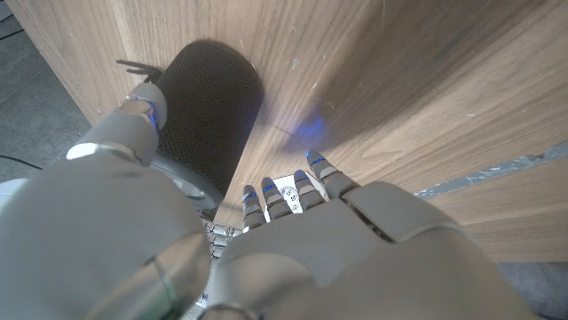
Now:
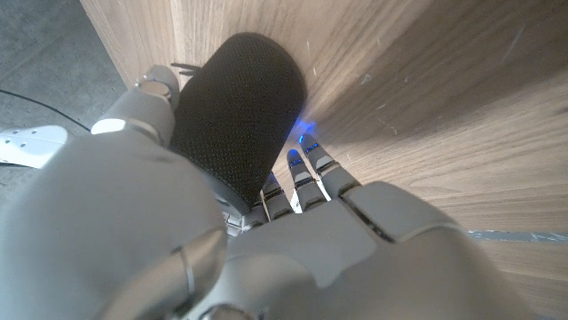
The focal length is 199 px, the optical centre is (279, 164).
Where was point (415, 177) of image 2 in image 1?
[363, 147]
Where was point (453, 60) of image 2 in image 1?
[351, 31]
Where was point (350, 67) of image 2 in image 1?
[280, 54]
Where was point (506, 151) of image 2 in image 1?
[417, 102]
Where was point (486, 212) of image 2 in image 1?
[427, 166]
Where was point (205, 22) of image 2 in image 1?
[152, 38]
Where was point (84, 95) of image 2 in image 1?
[47, 146]
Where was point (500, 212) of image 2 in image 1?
[437, 163]
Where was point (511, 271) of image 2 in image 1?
[469, 222]
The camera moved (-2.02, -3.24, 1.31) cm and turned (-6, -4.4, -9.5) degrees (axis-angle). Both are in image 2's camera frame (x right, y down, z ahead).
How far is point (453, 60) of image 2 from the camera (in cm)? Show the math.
Match in image 1: (351, 31)
Lens distortion: small, but non-square pixels can throw off triangulation
Depth ≈ 10.2 cm
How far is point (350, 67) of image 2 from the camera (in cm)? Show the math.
Match in image 1: (280, 54)
Lens distortion: small, but non-square pixels can throw off triangulation
Depth ≈ 13.0 cm
